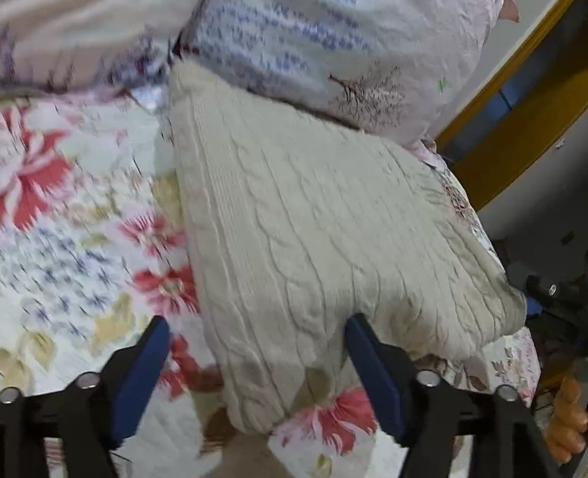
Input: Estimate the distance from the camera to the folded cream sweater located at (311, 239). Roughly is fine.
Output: 135 mm
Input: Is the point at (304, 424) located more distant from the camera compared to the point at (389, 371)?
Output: Yes
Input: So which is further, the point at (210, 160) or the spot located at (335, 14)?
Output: The spot located at (335, 14)
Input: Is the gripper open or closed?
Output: The gripper is open.
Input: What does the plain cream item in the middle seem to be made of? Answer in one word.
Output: Fabric
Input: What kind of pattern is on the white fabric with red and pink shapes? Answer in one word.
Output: Floral
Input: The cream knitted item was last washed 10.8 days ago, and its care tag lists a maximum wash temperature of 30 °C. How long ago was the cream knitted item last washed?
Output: 10.8 days ago
